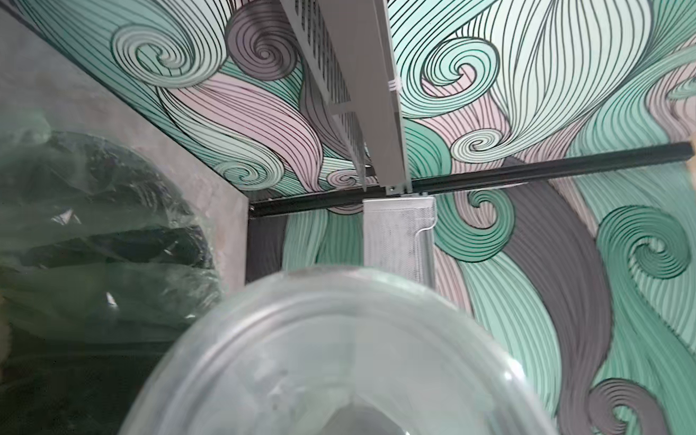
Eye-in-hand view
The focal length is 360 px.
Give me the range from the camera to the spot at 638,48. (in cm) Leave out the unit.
50.4
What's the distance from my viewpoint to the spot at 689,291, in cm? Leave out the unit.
69.1
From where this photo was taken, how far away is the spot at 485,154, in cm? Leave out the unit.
74.4
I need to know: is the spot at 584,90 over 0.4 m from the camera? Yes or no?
Yes.
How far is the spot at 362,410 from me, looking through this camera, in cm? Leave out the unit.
7.8
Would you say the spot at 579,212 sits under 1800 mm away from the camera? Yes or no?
Yes.
